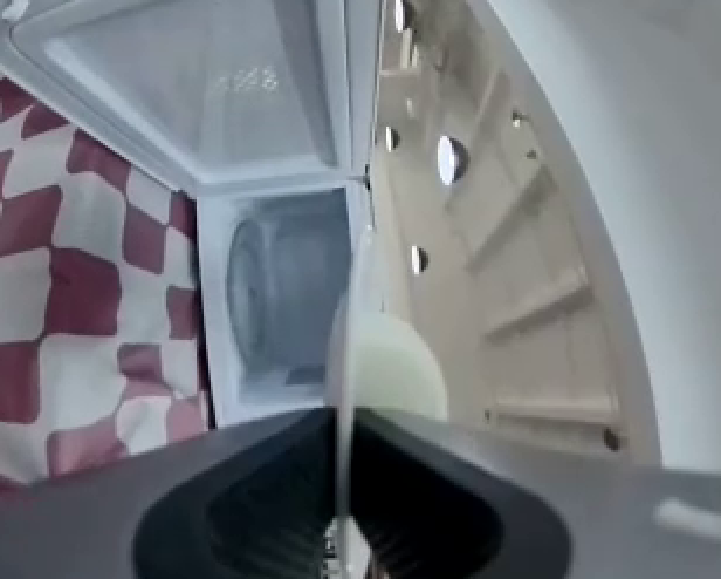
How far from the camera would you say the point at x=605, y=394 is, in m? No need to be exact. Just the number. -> 3.5
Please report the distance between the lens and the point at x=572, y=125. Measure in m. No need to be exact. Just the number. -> 1.6
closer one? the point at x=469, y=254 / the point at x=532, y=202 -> point at x=532, y=202
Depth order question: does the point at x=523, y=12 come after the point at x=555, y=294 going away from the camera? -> No.
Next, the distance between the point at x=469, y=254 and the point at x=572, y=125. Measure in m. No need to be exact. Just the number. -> 4.7
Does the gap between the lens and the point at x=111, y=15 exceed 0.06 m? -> Yes.
